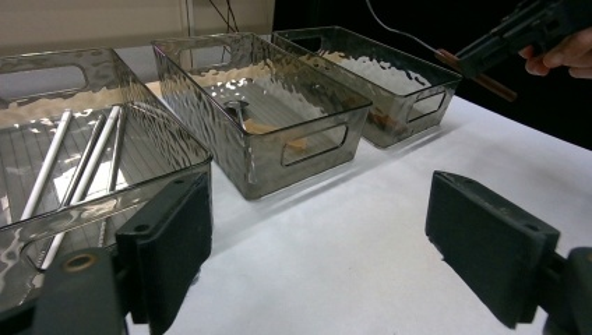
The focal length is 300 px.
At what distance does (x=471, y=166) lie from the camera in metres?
0.39

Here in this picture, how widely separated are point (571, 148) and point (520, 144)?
0.09m

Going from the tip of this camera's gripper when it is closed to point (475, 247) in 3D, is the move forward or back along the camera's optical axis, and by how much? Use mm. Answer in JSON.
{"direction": "back", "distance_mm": 32}

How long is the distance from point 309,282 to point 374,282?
5.3cm

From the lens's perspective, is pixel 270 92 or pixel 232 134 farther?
pixel 270 92

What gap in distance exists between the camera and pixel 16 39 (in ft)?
2.93

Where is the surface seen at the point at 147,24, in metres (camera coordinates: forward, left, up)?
(1.066, 0.527, 0.509)

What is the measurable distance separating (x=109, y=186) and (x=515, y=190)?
0.44 m

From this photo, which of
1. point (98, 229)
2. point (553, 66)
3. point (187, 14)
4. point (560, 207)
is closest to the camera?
point (98, 229)

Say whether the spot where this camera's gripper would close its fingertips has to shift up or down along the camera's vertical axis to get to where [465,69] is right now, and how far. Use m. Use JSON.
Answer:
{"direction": "up", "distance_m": 0.110}

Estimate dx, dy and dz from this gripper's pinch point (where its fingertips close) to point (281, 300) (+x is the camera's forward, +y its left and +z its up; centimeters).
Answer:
(10.7, 2.0, -8.9)

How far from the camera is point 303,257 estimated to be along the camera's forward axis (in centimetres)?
25.2

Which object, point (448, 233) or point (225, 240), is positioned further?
point (225, 240)

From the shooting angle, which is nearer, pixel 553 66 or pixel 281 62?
pixel 553 66

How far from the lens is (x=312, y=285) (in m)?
0.23

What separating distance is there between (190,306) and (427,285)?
0.18m

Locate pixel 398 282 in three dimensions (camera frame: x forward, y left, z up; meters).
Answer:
(0.243, -0.083, -0.092)

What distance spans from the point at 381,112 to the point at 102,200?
30.6 centimetres

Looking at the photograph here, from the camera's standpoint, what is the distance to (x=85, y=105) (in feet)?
1.24

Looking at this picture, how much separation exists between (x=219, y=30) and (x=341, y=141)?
1.09m

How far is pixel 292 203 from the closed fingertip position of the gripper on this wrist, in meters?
0.19

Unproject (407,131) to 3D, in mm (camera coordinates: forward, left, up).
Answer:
(406, -149, 49)

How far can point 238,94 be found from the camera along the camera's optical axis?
46.6 centimetres

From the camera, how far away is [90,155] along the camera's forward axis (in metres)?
0.31

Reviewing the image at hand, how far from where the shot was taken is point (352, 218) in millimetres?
293

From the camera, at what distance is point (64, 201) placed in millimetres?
261

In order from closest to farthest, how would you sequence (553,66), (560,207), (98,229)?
(98,229)
(553,66)
(560,207)
